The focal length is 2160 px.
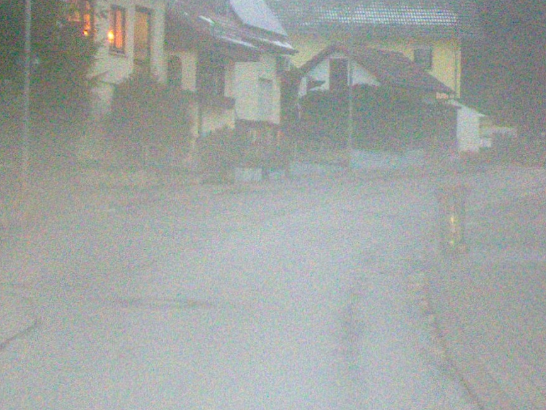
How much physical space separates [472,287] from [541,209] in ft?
119

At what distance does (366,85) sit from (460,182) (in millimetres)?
48145

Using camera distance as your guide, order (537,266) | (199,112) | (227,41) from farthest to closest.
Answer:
(227,41) > (199,112) > (537,266)

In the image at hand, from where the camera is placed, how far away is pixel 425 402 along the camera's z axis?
12.2 metres

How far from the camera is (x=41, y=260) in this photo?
24452 mm

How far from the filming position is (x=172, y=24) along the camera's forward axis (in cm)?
6195

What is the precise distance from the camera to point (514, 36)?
56.7 meters

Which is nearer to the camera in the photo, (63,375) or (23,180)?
(63,375)

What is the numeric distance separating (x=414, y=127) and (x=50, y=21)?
118 ft

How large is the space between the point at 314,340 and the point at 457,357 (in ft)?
4.86

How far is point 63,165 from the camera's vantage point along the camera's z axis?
44536 millimetres

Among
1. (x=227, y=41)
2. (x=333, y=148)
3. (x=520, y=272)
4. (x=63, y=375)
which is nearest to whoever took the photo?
(x=63, y=375)

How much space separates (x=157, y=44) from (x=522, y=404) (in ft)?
168

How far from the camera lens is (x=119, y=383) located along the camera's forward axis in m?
12.4

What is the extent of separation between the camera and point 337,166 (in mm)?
70693

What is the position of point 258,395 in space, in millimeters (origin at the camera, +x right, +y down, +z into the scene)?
(-85, 1093, 12557)

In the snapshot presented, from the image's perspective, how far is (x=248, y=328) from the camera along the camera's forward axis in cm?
1643

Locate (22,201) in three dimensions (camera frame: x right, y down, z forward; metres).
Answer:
(-4.85, -0.06, 41.82)

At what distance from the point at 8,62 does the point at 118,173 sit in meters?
11.1

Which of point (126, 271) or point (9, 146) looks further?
point (9, 146)

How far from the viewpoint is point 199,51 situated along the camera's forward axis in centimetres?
6284

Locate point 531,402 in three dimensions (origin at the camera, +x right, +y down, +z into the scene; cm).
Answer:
(143, 109, 1203)

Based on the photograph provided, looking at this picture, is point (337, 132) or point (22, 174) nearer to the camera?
point (22, 174)
